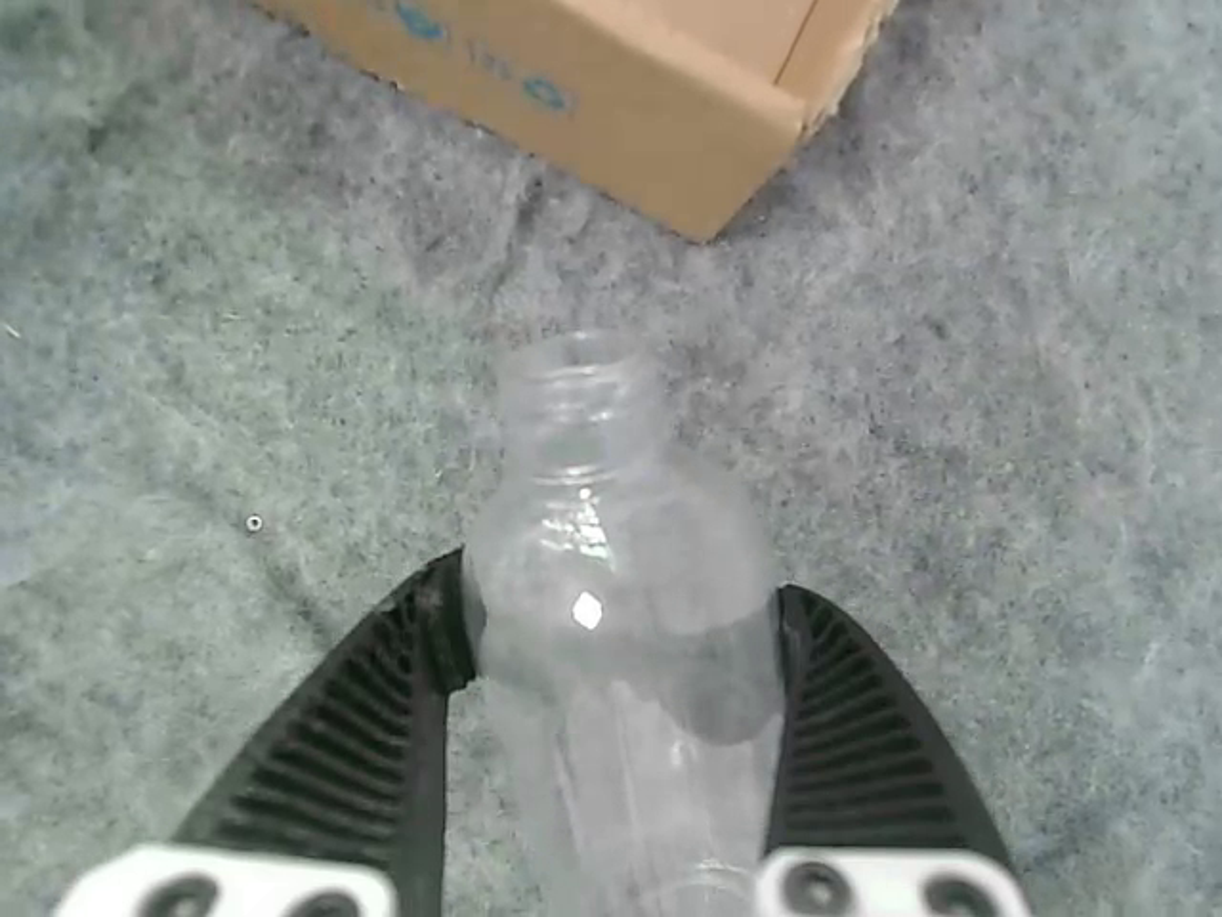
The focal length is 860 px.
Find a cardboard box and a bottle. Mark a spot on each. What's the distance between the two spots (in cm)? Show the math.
Cardboard box: at (673, 104), depth: about 13.3 cm
Bottle: at (617, 572), depth: about 12.8 cm
Gap across the image: about 7.2 cm
Depth gap = 13.3 - 12.8 = 0.5 cm
Distance = sqrt(gap across the image^2 + depth gap^2) = sqrt(7.2^2 + 0.5^2) = 7.2 cm
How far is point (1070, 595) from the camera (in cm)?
18.9
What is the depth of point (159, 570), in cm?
15.7
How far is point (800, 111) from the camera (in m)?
0.126
